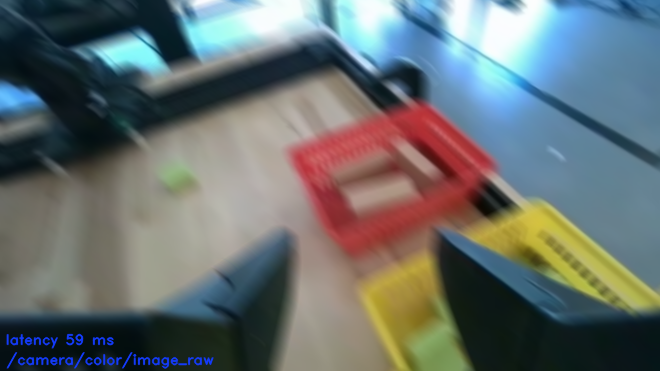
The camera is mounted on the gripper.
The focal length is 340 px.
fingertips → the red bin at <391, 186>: 199 mm.
